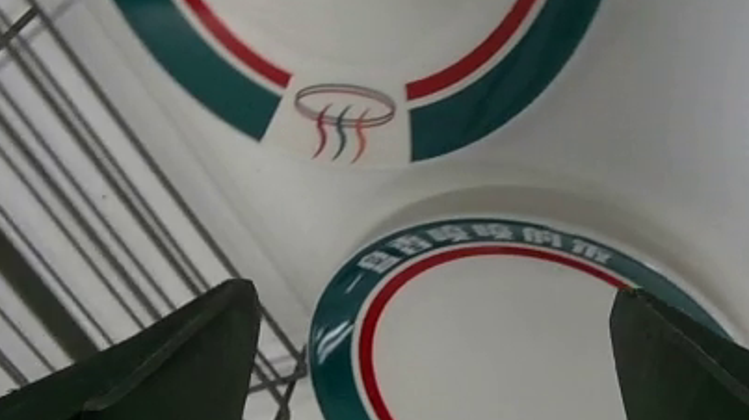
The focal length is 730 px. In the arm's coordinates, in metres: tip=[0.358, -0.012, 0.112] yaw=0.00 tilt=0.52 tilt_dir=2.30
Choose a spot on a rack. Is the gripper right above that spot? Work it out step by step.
Rack: at (13, 233)
Where the gripper would land: (563, 102)
Gap right in the image ≈ -0.296 m
Gap up in the image ≈ -0.111 m
Image right, in the arm's axes = (cos(yaw), sin(yaw)) = (cos(0.00), sin(0.00)) = (1.000, 0.000)
Image up, in the arm's axes = (-sin(yaw), cos(yaw)) = (0.000, 1.000)
Move = gap right × image right + gap up × image up = -0.296 × (1.000, 0.000) + (-0.111) × (0.000, 1.000) = (-0.296, -0.111) m
Goal = tip + move = (0.358, -0.012) + (-0.296, -0.111) = (0.062, -0.123) m
Distance to move = √((-0.296)² + (-0.111)²) = 0.316 m
Lined up (within 0.02 m)? 0.316 ≥ 0.02, so no
